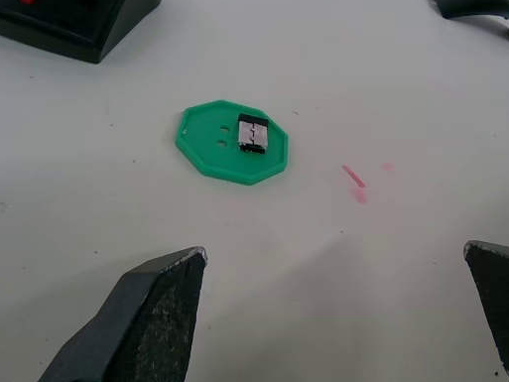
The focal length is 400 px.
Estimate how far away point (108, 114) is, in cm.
14.9
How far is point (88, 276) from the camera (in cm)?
10.6
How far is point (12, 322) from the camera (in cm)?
9.3
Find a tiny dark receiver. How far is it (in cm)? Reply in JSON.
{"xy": [252, 133], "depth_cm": 15.9}
